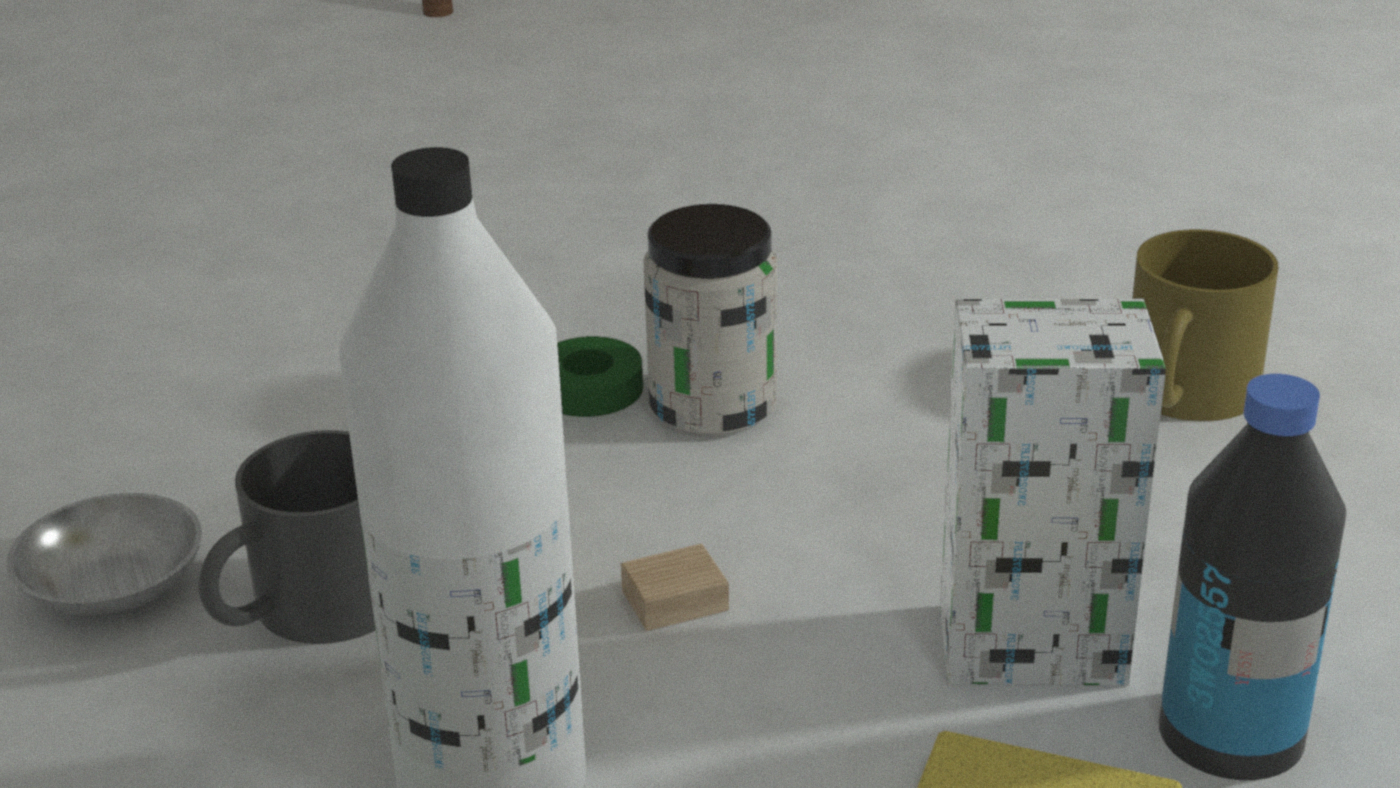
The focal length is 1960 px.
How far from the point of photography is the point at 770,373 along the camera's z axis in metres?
1.159

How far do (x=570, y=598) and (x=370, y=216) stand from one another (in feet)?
2.131

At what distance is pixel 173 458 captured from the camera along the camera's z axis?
1.156 meters

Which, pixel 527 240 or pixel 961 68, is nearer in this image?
pixel 527 240

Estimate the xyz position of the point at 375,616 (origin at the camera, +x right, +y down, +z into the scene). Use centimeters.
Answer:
(-14.0, 9.6, 84.6)

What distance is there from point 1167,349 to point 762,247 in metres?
0.237

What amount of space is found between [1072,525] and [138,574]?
496 millimetres

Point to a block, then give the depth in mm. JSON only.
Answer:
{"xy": [674, 587], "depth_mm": 1003}

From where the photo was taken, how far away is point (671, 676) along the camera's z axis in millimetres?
972

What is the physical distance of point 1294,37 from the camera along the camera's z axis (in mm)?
1702

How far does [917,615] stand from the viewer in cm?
101.0

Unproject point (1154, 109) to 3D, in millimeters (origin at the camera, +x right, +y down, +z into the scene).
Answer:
(365, -229, 1572)

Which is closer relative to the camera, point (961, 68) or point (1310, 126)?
point (1310, 126)

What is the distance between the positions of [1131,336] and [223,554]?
1.469 feet

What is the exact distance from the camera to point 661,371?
3.772 feet

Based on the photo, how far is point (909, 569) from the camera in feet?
3.428

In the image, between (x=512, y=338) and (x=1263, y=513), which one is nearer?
(x=512, y=338)

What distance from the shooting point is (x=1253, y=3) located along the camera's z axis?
1777 millimetres
